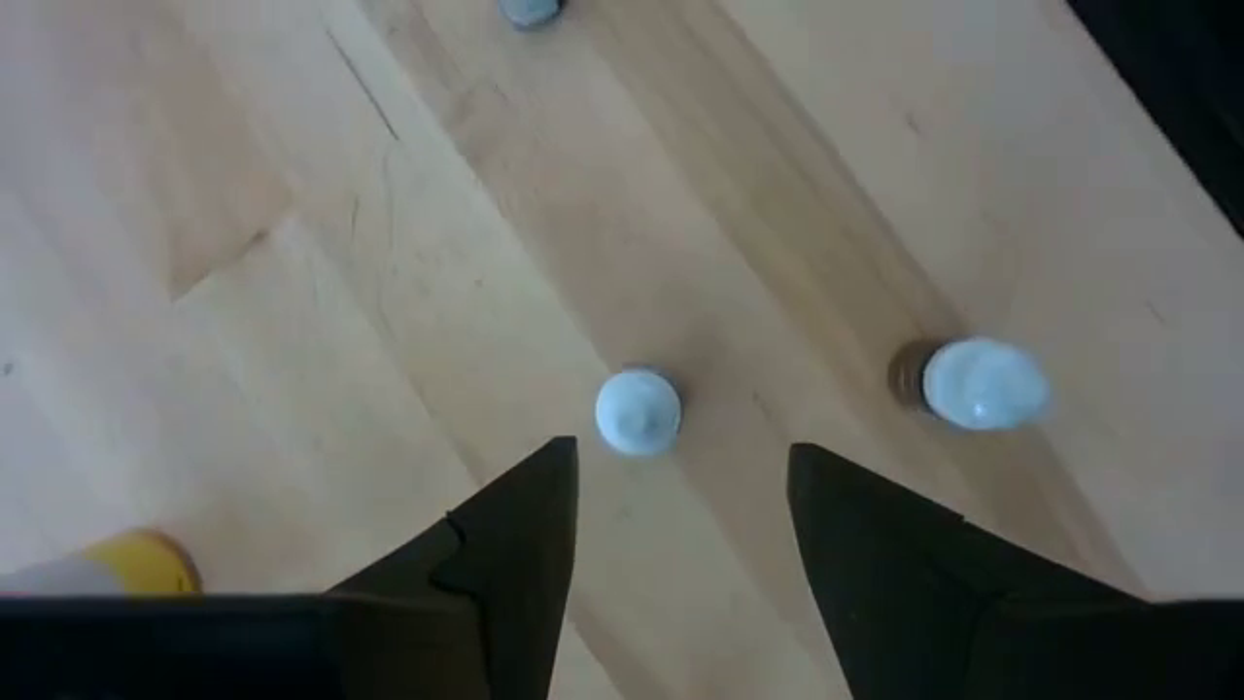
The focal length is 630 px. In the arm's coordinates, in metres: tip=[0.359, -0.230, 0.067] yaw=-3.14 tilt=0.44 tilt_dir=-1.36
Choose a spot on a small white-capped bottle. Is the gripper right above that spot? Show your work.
Small white-capped bottle: pixel (638, 411)
Where the gripper would land: (687, 447)
Error right in the picture ~ -0.008 m
Error up in the picture ~ 0.009 m
Picture right, in the arm's axes = (cos(yaw), sin(yaw)) = (cos(-3.14), sin(-3.14)) = (-1.000, -0.002)
Picture up, in the arm's axes = (-sin(yaw), cos(yaw)) = (0.002, -1.000)
Move = error right * picture right + error up * picture up = -0.008 * (-1.000, -0.002) + 0.009 * (0.002, -1.000) = (0.008, -0.009) m
Goal = tip + move = (0.359, -0.230) + (0.008, -0.009) = (0.367, -0.239) m
Distance to move = sqrt(0.008**2 + (-0.009)**2) = 0.012 m
Lined up (within 0.02 m)? 0.012 < 0.02, so yes
